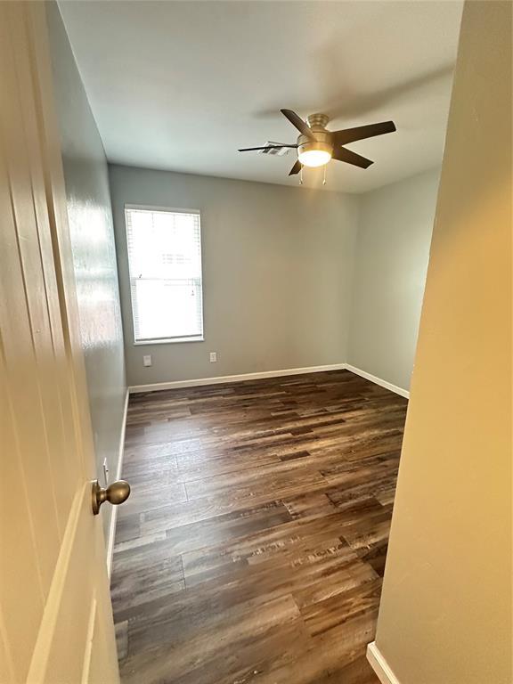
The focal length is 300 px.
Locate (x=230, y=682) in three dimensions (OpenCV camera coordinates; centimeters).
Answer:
(-10, 127, 113)

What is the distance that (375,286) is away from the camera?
408 centimetres

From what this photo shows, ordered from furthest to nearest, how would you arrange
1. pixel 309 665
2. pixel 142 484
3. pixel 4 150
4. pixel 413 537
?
pixel 142 484 → pixel 309 665 → pixel 413 537 → pixel 4 150

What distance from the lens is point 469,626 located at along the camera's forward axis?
2.73 ft

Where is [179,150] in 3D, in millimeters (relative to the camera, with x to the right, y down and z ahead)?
(-697, -1728, 2754)

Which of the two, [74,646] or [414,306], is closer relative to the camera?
[74,646]

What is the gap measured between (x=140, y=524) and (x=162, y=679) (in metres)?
0.78

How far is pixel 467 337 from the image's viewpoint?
788mm

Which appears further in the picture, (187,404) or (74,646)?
(187,404)

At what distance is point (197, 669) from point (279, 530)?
0.73 meters

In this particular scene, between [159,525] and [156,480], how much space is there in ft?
1.38

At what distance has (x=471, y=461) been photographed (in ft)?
2.62

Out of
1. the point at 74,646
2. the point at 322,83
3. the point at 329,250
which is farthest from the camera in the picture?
the point at 329,250

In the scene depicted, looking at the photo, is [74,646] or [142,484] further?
[142,484]

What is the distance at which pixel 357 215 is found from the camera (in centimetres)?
427

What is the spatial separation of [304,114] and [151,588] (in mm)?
2954

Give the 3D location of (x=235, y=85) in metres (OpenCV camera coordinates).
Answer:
(-0.12, -1.51, 1.80)

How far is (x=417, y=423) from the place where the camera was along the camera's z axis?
0.96 meters

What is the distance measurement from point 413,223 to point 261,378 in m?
2.64

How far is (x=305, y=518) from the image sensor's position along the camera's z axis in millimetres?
1870

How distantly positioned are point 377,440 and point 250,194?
3.07 metres

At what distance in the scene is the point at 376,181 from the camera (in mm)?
3594

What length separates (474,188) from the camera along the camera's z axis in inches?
29.5
